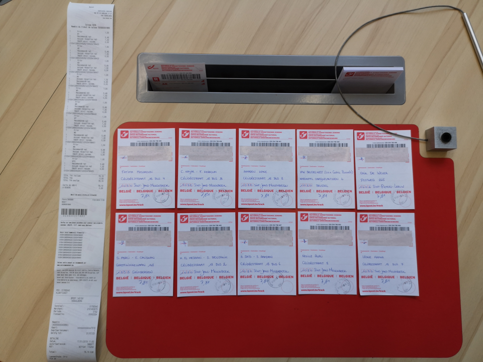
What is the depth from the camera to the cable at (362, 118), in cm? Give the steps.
Edge pixels: (334, 69), (482, 69)
True size across the line of sight ≈ 28.1 cm
Size in the image = 482 − 334 = 148 px
Focal length ≈ 380 px
Depth = focal length × true size ÷ size in the image = 380 × 28.1 ÷ 148 = 72.1 cm
